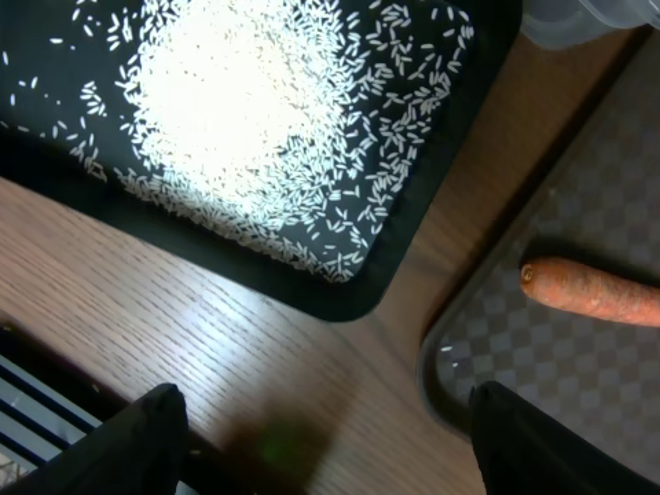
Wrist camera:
Let me know whether the black tray at (47, 165) is farther from the camera than 4 inches. Return a boolean.
Answer:
True
Find the distance between pixel (113, 140) and the camera. [inches] Reply in plain English.
Answer:
Somewhere near 9.9 inches.
Estimate how far pixel (330, 281) lies from the black tray at (47, 165) in the physical scene. [inches] Reply in plain English.
Answer:
approx 6.9 inches
